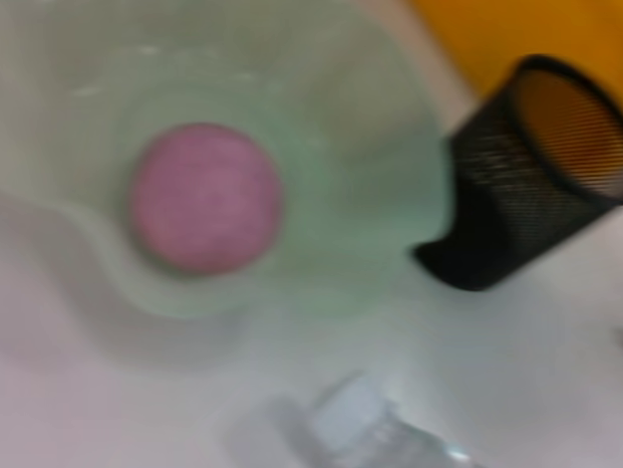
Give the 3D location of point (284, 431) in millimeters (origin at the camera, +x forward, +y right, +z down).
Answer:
(266, -12, 86)

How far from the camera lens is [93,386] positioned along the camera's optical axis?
24.1cm

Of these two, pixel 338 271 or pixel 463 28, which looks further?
pixel 463 28

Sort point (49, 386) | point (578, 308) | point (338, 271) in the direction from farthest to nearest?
point (578, 308)
point (338, 271)
point (49, 386)

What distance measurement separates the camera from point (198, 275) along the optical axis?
0.259 m

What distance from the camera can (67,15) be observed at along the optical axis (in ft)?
0.940

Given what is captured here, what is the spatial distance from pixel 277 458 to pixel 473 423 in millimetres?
111

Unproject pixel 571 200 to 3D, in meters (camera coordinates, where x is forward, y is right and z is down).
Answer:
(0.268, 0.113, -0.015)

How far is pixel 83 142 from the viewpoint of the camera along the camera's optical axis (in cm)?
28.9

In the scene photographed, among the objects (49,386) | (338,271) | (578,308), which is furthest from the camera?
(578,308)

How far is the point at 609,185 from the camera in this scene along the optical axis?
296mm

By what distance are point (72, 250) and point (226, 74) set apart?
0.141 metres

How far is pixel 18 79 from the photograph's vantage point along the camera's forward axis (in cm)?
26.1

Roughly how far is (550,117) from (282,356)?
0.602ft

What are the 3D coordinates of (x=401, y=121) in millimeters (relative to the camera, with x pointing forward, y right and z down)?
(316, 47, -58)

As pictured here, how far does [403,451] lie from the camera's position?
287 millimetres

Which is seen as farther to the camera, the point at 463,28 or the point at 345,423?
the point at 463,28

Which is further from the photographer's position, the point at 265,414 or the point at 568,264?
the point at 568,264

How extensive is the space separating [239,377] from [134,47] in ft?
0.594

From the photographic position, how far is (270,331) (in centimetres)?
28.8

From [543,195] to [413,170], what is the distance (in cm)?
6.1

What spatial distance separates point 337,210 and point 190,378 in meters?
0.111

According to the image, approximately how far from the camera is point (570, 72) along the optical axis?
0.301 meters
